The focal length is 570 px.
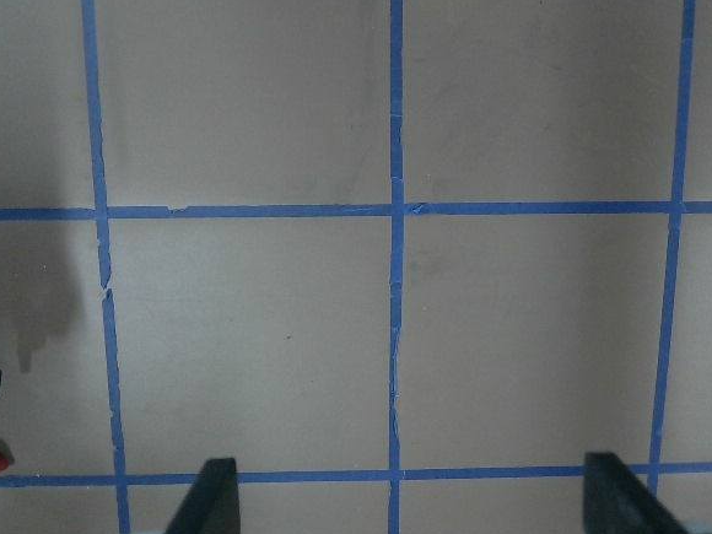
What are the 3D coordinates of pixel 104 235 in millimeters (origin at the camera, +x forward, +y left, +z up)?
(473, 207, 26)

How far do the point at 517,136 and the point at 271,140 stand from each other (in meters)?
0.201

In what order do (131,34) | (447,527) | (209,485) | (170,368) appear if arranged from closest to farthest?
(209,485) < (131,34) < (170,368) < (447,527)

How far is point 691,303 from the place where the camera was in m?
0.493

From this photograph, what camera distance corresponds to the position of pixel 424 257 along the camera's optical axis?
1.579 feet

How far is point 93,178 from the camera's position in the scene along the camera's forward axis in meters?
0.464

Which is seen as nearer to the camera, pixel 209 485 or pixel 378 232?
pixel 209 485

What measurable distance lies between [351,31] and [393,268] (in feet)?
0.634

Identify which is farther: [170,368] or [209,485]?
[170,368]

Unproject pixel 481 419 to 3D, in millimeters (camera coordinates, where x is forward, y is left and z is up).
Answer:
(508, -112, -136)

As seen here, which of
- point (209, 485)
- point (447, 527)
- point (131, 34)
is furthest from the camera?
point (447, 527)

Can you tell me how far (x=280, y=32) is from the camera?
0.448 metres

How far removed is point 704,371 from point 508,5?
36.0 cm

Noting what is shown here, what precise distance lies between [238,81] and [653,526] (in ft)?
1.393

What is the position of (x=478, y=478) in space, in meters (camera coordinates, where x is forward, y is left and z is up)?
(0.518, -0.111, -0.192)

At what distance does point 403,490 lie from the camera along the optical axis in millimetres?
518

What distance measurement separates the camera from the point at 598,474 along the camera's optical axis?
0.444 feet

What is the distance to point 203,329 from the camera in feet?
1.602

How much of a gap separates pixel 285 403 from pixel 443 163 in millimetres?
247

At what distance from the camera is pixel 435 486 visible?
518mm

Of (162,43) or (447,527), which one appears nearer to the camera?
(162,43)

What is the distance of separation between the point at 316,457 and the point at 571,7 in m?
0.434

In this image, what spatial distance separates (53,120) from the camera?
1.496 ft
